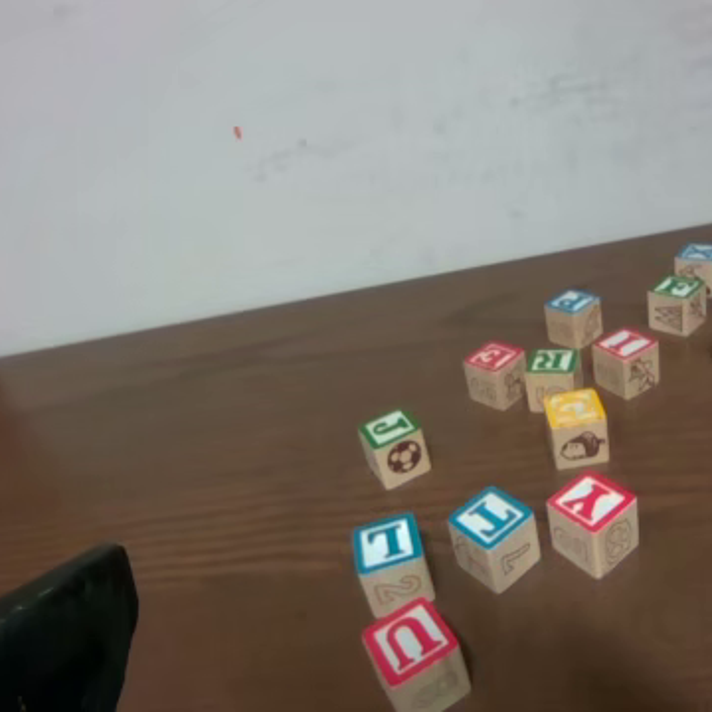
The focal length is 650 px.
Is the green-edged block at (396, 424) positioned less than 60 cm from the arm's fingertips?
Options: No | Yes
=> Yes
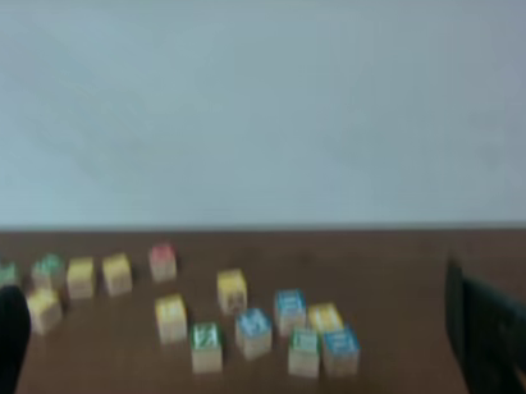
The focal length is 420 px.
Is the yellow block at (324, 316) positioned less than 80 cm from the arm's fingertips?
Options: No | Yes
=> Yes
